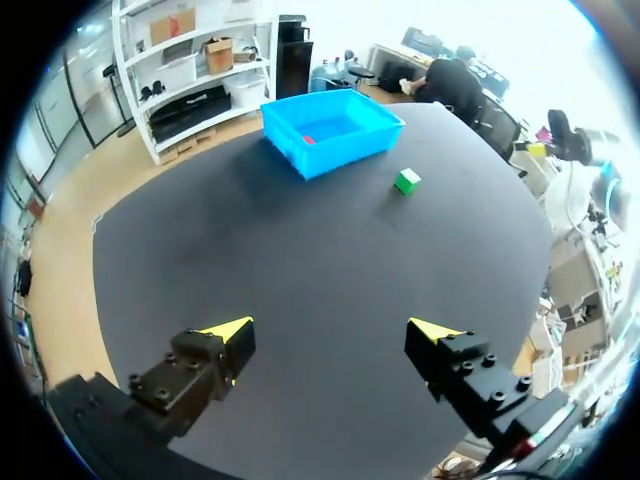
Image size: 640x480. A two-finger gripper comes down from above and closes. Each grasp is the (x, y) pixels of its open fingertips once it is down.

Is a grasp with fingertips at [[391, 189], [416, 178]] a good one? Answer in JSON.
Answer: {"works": true}

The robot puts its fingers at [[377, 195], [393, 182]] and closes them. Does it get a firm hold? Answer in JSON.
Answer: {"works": false, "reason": "misses"}

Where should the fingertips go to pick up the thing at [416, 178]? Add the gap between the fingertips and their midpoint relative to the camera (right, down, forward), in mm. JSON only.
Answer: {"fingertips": [[393, 173], [418, 197]], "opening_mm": 62, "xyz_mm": [134, -106, 345]}

